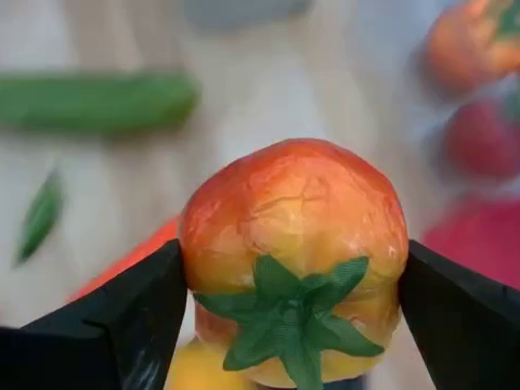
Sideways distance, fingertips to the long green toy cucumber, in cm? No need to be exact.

It comes to 13 cm to the left.

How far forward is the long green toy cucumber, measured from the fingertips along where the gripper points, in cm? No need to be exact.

The long green toy cucumber is 14 cm ahead.

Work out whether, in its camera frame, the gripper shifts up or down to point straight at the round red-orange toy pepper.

It has to go up to point at the round red-orange toy pepper.

